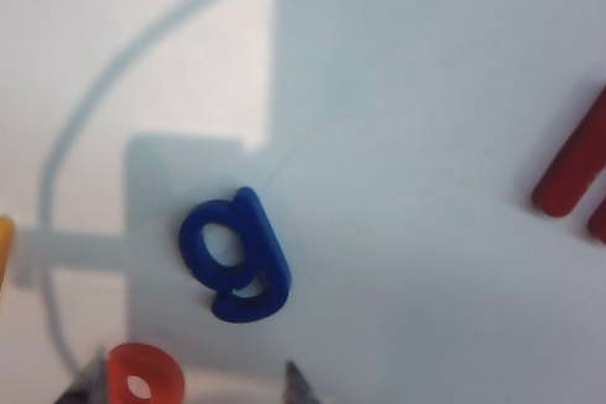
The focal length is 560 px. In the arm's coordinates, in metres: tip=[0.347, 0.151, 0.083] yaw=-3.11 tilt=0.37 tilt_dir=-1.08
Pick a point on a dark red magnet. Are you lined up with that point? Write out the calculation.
Dark red magnet: at (600, 142)
Going straight down, the gripper lands at: (241, 268)
Error right in the picture ~ 0.076 m
Error up in the picture ~ 0.035 m
Picture right, in the arm's axes = (cos(yaw), sin(yaw)) = (cos(-3.11), sin(-3.11)) = (-1.000, -0.032)
Picture up, in the arm's axes = (-sin(yaw), cos(yaw)) = (0.032, -1.000)
Move = error right * picture right + error up * picture up = 0.076 * (-1.000, -0.032) + 0.035 * (0.032, -1.000) = (-0.075, -0.037) m
New position = tip + move = (0.347, 0.151) + (-0.075, -0.037) = (0.272, 0.114) m
Distance to move = sqrt((-0.075)**2 + (-0.037)**2) = 0.084 m
Lined up (within 0.02 m)? 0.084 >= 0.02, so no
